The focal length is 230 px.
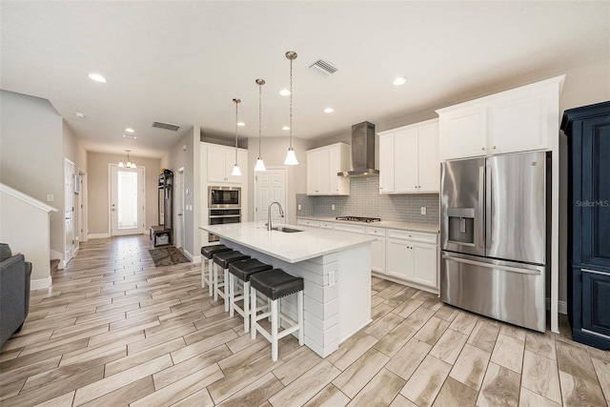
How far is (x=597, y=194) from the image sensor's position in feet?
6.87

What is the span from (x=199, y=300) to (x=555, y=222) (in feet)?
13.3

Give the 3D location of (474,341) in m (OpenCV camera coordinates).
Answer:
(1.59, 1.30, 2.21)

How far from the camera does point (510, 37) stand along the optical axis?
6.83 ft

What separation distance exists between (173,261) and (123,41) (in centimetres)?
402

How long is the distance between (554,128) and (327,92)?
2432 mm

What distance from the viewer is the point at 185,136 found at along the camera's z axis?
5387 millimetres

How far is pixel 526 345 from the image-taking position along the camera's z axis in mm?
2141

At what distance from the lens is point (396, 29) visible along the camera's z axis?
6.46 ft

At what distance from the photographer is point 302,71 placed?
104 inches

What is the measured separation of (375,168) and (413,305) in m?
2.59

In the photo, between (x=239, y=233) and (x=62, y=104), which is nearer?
(x=239, y=233)

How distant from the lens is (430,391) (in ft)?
5.39

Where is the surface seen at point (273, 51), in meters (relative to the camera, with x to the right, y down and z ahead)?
(-0.31, -1.47, 2.28)

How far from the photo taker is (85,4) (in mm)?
1723

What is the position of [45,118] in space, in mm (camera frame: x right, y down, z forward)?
(-4540, -1483, 4102)

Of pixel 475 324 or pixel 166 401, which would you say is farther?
pixel 475 324

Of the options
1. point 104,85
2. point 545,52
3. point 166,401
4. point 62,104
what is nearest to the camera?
point 166,401

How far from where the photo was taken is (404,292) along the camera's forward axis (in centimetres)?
334

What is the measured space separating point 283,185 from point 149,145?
4.17 meters

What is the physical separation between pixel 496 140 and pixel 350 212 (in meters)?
2.90

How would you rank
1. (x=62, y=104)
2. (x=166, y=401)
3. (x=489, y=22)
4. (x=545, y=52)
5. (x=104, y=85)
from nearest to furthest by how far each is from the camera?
1. (x=166, y=401)
2. (x=489, y=22)
3. (x=545, y=52)
4. (x=104, y=85)
5. (x=62, y=104)
